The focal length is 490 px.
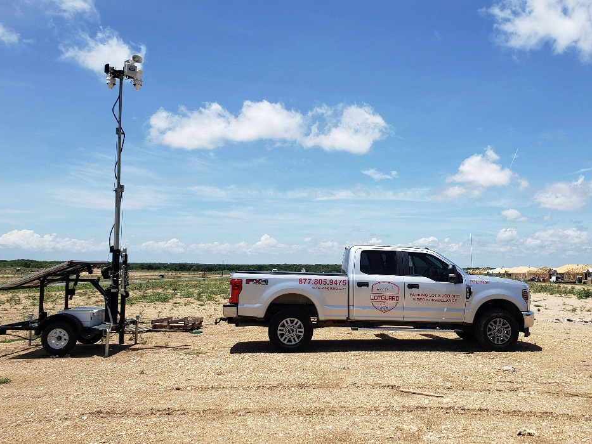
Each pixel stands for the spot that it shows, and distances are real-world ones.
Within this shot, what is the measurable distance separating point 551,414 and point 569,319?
15037mm

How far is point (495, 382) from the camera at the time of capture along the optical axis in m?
8.11

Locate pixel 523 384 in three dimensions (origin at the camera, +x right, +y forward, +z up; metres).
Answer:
(3.72, 8.03, -2.66)

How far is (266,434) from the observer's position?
576 centimetres

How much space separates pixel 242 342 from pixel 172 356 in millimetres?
2250

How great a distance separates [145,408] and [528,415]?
514 cm

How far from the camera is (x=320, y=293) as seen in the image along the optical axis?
1101 cm

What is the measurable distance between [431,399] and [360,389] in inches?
43.5

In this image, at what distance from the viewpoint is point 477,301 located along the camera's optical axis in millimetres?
11196

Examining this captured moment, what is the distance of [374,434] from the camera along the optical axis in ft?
18.9

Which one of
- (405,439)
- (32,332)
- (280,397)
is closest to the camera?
(405,439)

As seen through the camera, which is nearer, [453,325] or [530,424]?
[530,424]

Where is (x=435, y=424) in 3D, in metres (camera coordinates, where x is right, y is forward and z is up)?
(1.74, 6.13, -2.53)

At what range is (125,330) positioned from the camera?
1249 cm

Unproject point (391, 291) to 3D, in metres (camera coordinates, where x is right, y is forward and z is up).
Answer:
(2.15, 11.10, -1.58)

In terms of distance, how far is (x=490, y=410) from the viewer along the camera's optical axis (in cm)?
669

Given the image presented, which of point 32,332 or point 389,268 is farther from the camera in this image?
point 32,332

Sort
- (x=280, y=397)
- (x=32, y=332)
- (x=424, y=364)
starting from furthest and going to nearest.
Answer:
(x=32, y=332), (x=424, y=364), (x=280, y=397)

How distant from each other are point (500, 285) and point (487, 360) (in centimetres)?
220

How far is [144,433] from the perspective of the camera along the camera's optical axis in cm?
580

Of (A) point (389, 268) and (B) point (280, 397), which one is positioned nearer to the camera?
(B) point (280, 397)

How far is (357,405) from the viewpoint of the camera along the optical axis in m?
6.84

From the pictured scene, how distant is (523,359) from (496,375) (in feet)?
6.20
